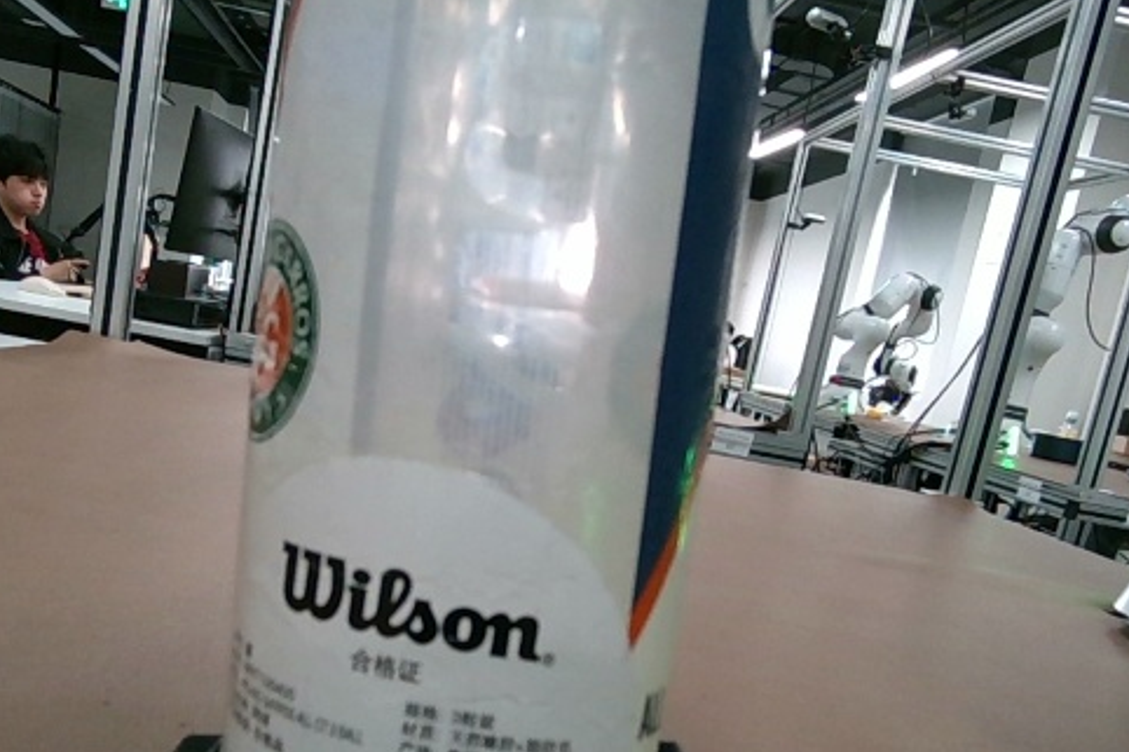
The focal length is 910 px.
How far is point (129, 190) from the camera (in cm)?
114.1
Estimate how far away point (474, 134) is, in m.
0.109
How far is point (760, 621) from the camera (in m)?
0.475
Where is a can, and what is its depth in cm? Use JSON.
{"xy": [509, 165], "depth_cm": 11.0}
